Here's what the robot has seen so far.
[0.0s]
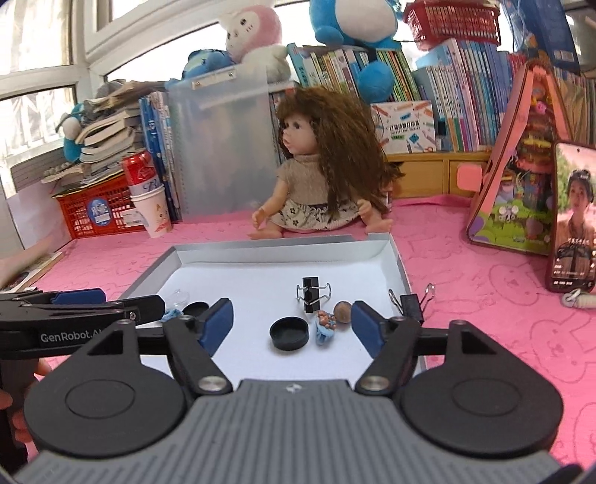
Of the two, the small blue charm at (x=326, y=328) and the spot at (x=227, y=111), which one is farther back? The spot at (x=227, y=111)
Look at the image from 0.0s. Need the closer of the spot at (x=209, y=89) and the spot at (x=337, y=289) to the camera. The spot at (x=337, y=289)
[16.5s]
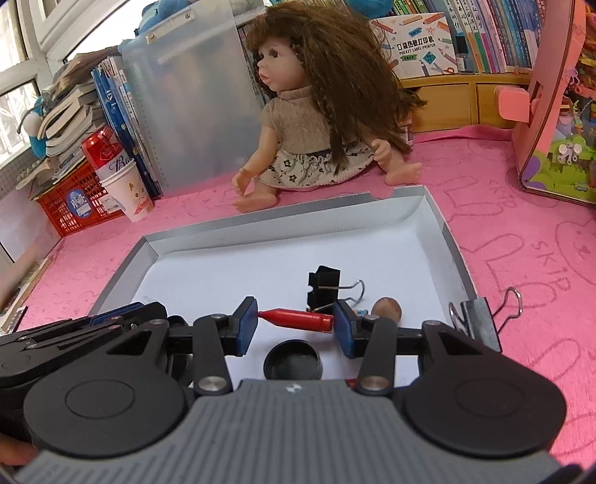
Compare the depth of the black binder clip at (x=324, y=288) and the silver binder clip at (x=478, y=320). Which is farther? The black binder clip
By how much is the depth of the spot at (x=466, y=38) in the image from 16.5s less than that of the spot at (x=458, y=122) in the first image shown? 16.2cm
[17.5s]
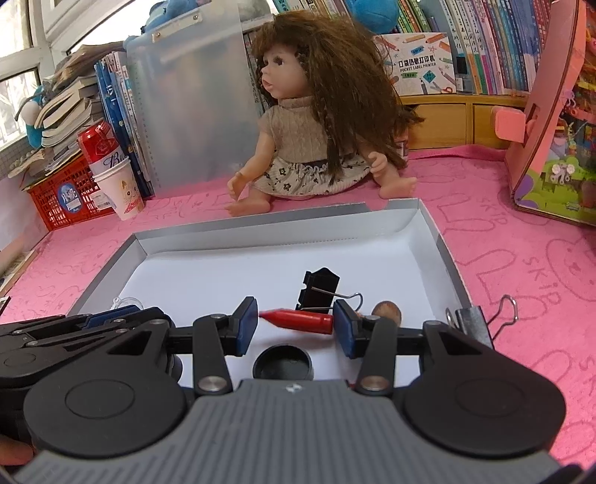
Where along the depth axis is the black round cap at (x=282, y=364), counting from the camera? 14.8cm
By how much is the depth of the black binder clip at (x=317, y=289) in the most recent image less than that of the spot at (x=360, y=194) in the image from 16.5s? 6.2cm
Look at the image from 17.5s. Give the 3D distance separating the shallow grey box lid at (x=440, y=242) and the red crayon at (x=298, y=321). 11.2cm
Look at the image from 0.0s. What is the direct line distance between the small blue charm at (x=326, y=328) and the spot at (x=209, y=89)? 50.4cm
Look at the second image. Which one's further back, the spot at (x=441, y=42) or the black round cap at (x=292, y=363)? The spot at (x=441, y=42)
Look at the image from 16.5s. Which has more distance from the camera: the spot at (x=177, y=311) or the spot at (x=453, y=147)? The spot at (x=453, y=147)
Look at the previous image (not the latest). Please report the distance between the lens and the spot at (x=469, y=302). 11.9cm
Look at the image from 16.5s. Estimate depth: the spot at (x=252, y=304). 12.5cm
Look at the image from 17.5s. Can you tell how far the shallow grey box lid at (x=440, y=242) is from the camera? 17.3cm
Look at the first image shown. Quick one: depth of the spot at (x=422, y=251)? 33.7cm
